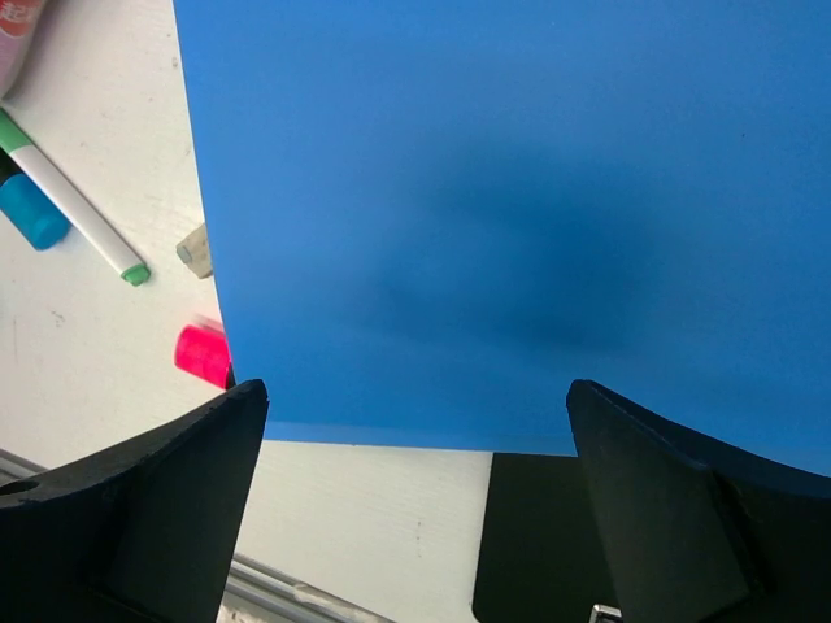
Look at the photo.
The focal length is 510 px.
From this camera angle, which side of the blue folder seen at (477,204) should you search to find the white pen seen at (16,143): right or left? left
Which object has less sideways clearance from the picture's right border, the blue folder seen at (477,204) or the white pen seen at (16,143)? the blue folder
